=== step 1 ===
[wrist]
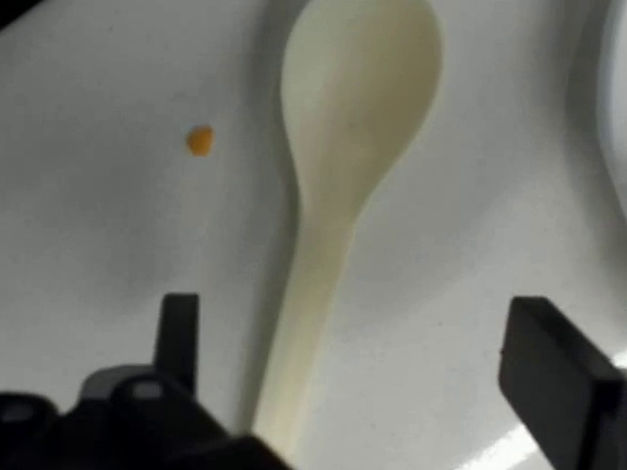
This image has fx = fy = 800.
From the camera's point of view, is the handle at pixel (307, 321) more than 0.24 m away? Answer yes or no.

No.

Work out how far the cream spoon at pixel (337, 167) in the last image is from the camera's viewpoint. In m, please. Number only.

0.183

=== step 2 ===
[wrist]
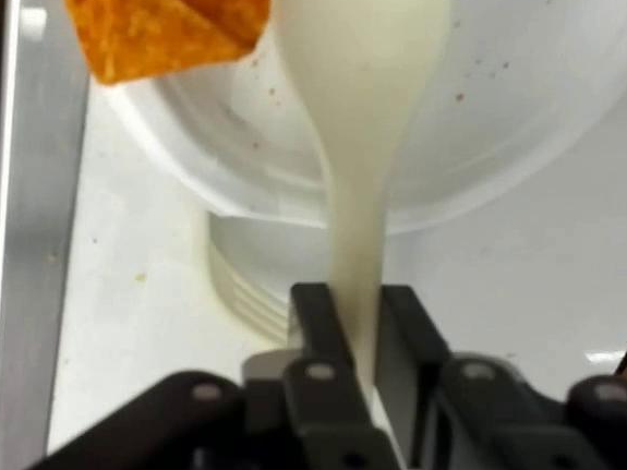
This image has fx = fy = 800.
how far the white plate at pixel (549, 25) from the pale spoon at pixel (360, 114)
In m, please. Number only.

0.064

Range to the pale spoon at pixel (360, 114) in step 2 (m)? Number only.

0.174

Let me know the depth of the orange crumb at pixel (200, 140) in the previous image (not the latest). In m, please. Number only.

0.178

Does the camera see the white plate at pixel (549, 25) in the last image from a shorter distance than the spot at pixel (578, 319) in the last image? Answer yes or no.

Yes.

